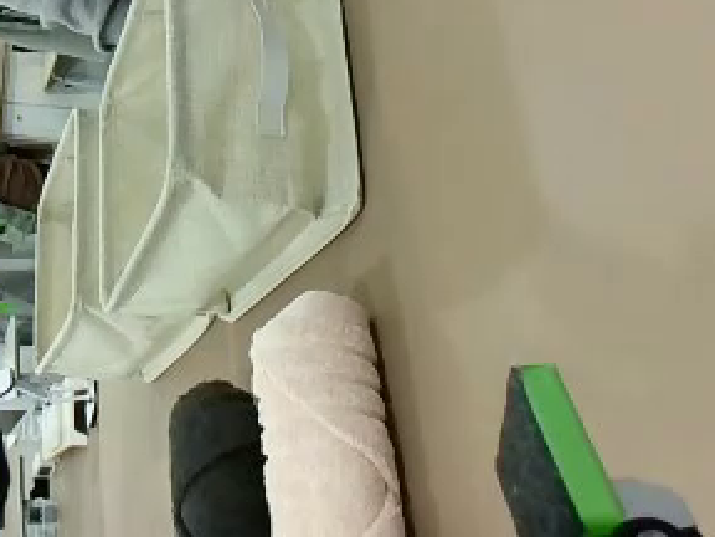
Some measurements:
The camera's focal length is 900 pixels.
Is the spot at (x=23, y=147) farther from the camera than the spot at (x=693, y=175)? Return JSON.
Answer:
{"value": true}
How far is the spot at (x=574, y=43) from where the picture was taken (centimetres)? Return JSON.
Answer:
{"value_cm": 40.0}
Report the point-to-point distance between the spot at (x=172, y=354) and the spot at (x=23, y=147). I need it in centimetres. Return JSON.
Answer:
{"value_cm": 201.1}
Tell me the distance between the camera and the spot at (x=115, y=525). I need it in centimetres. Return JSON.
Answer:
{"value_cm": 119.8}
